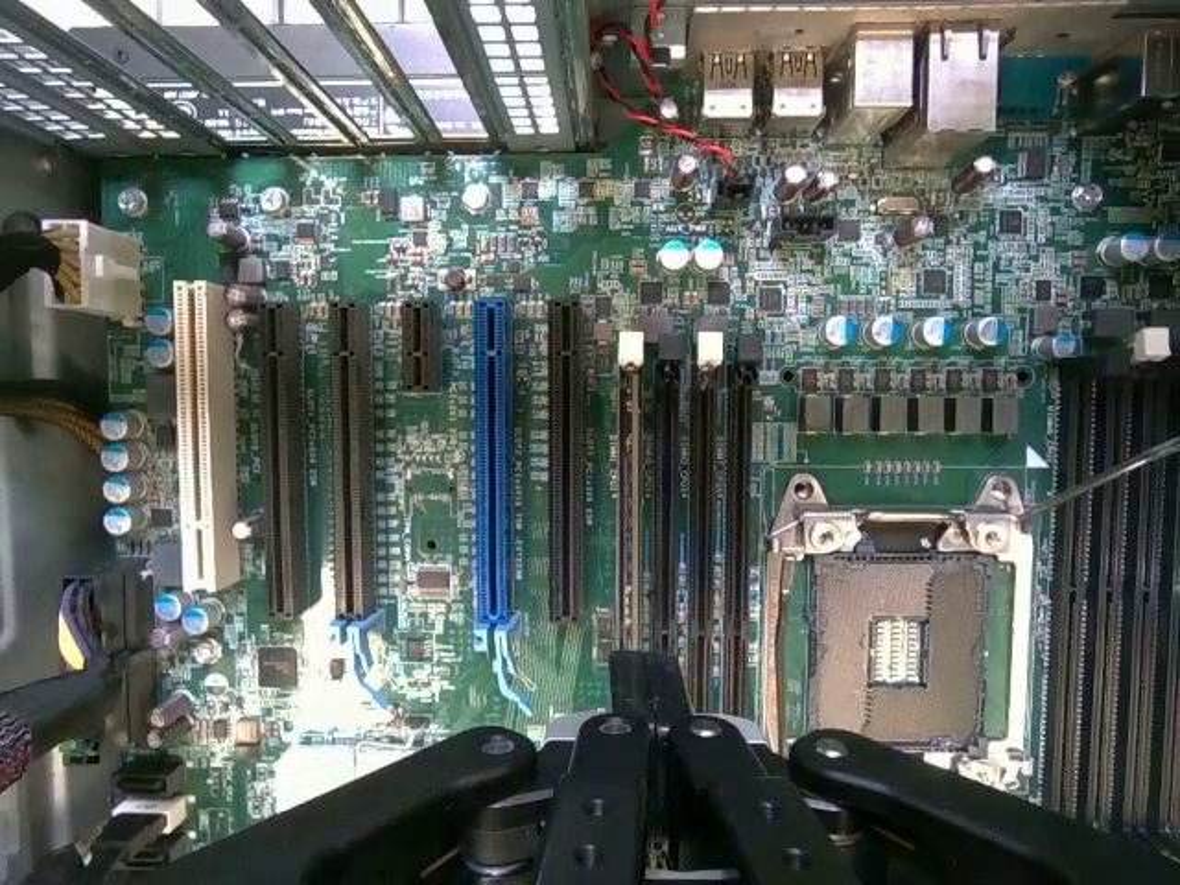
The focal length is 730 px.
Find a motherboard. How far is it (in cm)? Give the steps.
Position in the image: (502, 423)
Endpoints: (138, 475), (1057, 427)
Apparent size = sqrt((1057 - 138)^2 + (475 - 427)^2) = 920 px
Actual size: about 26.6 cm
Distance = focal length * actual size / apparent size = 730 * 26.6 / 920 = 21.1 cm
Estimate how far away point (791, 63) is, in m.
0.184
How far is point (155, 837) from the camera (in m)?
0.211
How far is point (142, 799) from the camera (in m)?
0.215
